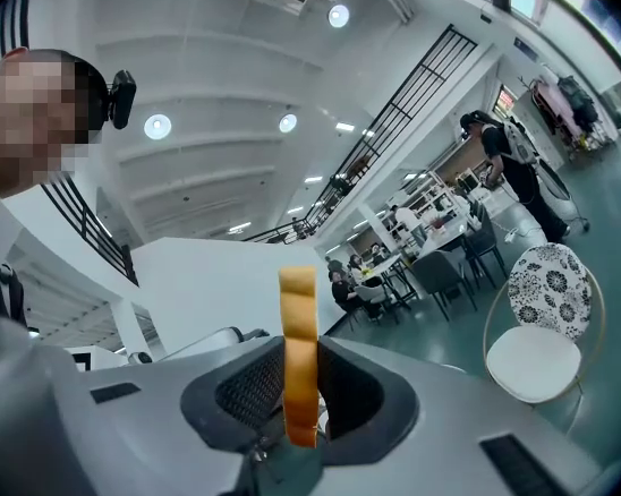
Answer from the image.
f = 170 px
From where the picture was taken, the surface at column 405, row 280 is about 9.3ft away.
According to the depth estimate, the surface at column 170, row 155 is 11.6ft from the camera.
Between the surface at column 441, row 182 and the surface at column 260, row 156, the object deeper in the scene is the surface at column 260, row 156.
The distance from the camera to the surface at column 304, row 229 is 23.0ft.
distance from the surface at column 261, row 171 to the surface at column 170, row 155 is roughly 10.9ft
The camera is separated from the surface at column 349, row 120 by 18.5ft.
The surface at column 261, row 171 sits 20.4ft from the camera.
